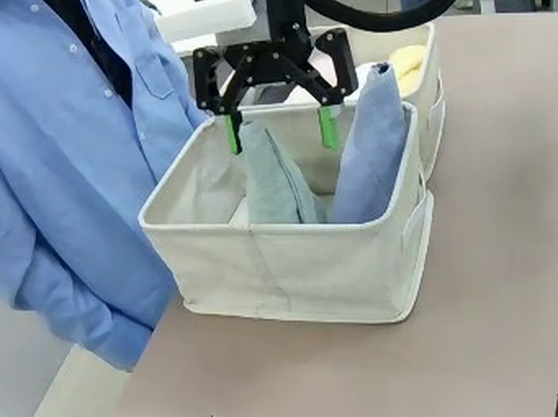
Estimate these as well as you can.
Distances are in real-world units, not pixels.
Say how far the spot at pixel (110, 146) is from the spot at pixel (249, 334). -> Approximately 34.5 cm.
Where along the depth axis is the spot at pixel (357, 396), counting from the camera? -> Approximately 55.5 cm.
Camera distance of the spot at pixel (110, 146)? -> Approximately 81.2 cm.
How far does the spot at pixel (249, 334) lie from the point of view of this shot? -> Approximately 65.6 cm.
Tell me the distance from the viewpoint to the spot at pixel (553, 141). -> Approximately 76.2 cm.
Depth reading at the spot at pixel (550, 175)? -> Approximately 71.5 cm.
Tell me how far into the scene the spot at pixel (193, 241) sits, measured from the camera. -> Approximately 61.2 cm.
